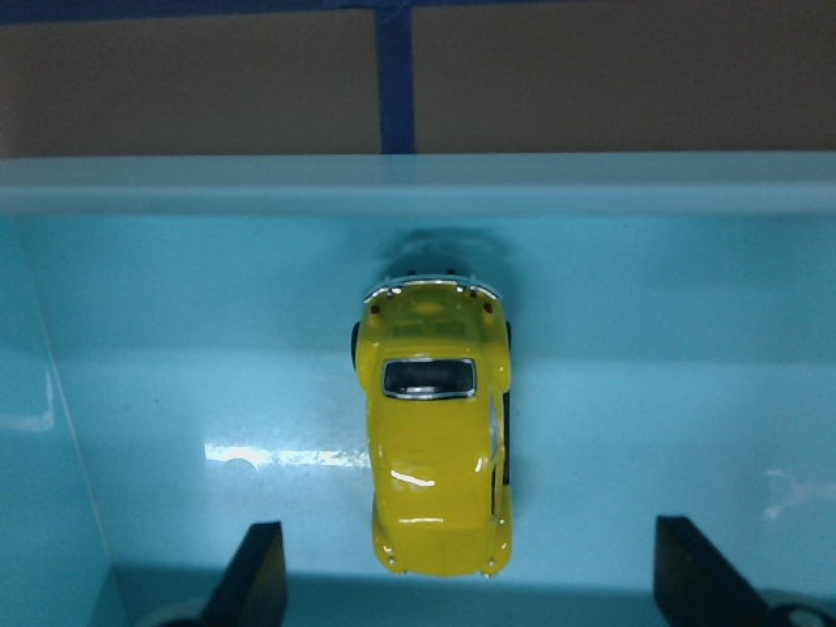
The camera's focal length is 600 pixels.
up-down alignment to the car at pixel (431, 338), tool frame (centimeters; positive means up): 5.1
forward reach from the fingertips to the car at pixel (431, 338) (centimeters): 1.0
